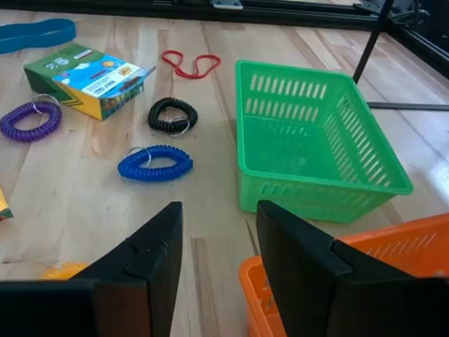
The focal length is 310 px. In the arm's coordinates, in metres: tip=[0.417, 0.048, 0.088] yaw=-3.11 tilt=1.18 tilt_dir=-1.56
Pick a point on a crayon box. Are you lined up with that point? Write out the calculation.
Crayon box: at (89, 79)
Where the gripper would land, going straight down: (209, 324)
Gap right in the picture: about -0.116 m
Gap up in the picture: about 0.210 m
Picture right, in the arm's axes = (cos(yaw), sin(yaw)) = (cos(-3.11), sin(-3.11)) = (-1.000, -0.032)
Picture up, in the arm's axes = (-sin(yaw), cos(yaw)) = (0.032, -1.000)
Move = gap right * picture right + gap up * picture up = -0.116 * (-1.000, -0.032) + 0.210 * (0.032, -1.000) = (0.123, -0.206) m
Target = tip + move = (0.417, 0.048) + (0.123, -0.206) = (0.540, -0.158) m
Length of the move = sqrt(0.123^2 + (-0.206)^2) = 0.240 m
Lined up (within 0.02 m)? 0.240 >= 0.02, so no
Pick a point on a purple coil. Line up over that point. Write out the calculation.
Purple coil: at (29, 120)
Where the gripper would land, going straight down: (209, 324)
Gap right in the picture: about -0.168 m
Gap up in the picture: about 0.171 m
Picture right, in the arm's axes = (cos(yaw), sin(yaw)) = (cos(-3.11), sin(-3.11)) = (-1.000, -0.032)
Picture up, in the arm's axes = (-sin(yaw), cos(yaw)) = (0.032, -1.000)
Move = gap right * picture right + gap up * picture up = -0.168 * (-1.000, -0.032) + 0.171 * (0.032, -1.000) = (0.173, -0.166) m
Target = tip + move = (0.417, 0.048) + (0.173, -0.166) = (0.590, -0.118) m
Length of the move = sqrt(0.173^2 + (-0.166)^2) = 0.240 m
Lined up before the move (within 0.02 m)? 0.240 >= 0.02, so no
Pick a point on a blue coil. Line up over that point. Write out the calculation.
Blue coil: at (154, 163)
Where the gripper would land, going straight down: (209, 324)
Gap right in the picture: about -0.045 m
Gap up in the picture: about 0.126 m
Picture right, in the arm's axes = (cos(yaw), sin(yaw)) = (cos(-3.11), sin(-3.11)) = (-1.000, -0.032)
Picture up, in the arm's axes = (-sin(yaw), cos(yaw)) = (0.032, -1.000)
Move = gap right * picture right + gap up * picture up = -0.045 * (-1.000, -0.032) + 0.126 * (0.032, -1.000) = (0.049, -0.125) m
Target = tip + move = (0.417, 0.048) + (0.049, -0.125) = (0.466, -0.077) m
Length of the move = sqrt(0.049^2 + (-0.125)^2) = 0.134 m
Lined up before the move (within 0.02 m)? 0.134 >= 0.02, so no
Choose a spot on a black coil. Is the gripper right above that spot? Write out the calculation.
Black coil: at (172, 116)
Where the gripper would land, going straight down: (209, 324)
Gap right in the picture: about -0.034 m
Gap up in the picture: about 0.196 m
Picture right, in the arm's axes = (cos(yaw), sin(yaw)) = (cos(-3.11), sin(-3.11)) = (-1.000, -0.032)
Picture up, in the arm's axes = (-sin(yaw), cos(yaw)) = (0.032, -1.000)
Move = gap right * picture right + gap up * picture up = -0.034 * (-1.000, -0.032) + 0.196 * (0.032, -1.000) = (0.040, -0.195) m
Target = tip + move = (0.417, 0.048) + (0.040, -0.195) = (0.457, -0.147) m
Length of the move = sqrt(0.040^2 + (-0.195)^2) = 0.199 m
Lined up (within 0.02 m)? 0.199 >= 0.02, so no
